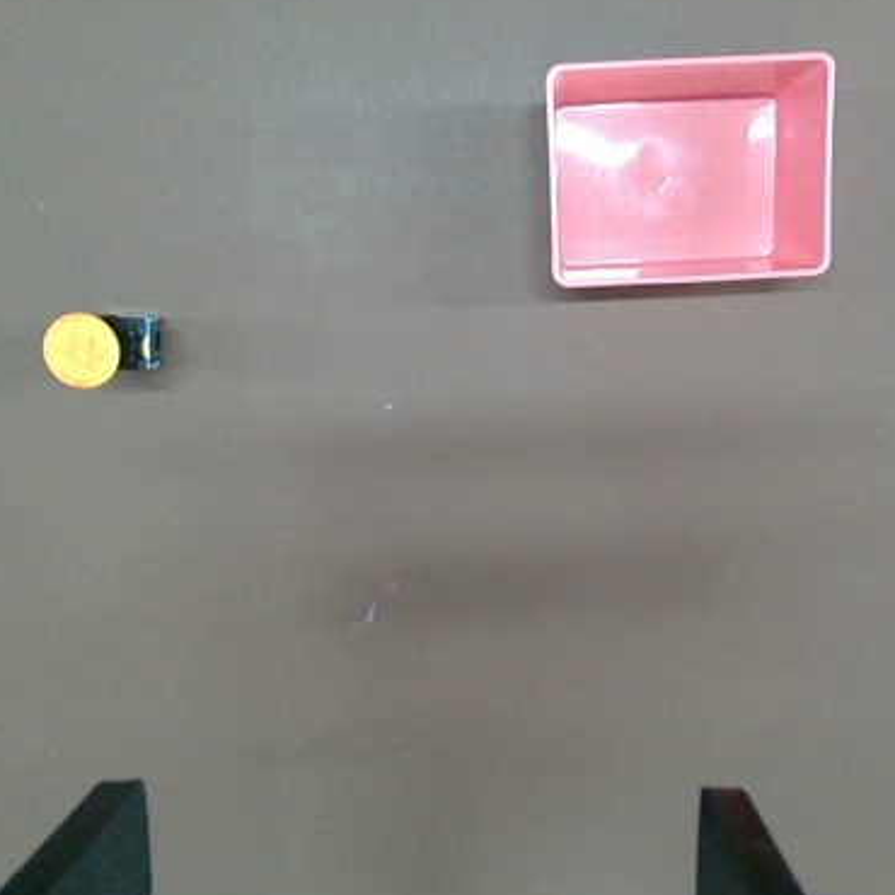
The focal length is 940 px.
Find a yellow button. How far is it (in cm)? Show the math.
Position in the image: (83, 351)
Edges: (44, 350), (119, 350)
Apparent size = 119 - 44 = 75 px
Real size: about 3.9 cm
Distance = focal length * real size / apparent size = 940 * 3.9 / 75 = 48.9 cm
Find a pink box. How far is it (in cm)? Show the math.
Position in the image: (690, 165)
Edges: (549, 176), (829, 164)
Apparent size = sqrt((829 - 549)^2 + (176 - 164)^2) = 280 px
Real size: about 15.4 cm
Distance = focal length * real size / apparent size = 940 * 15.4 / 280 = 51.7 cm
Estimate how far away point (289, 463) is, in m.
0.57
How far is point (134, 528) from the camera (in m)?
0.58
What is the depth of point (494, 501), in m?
0.58
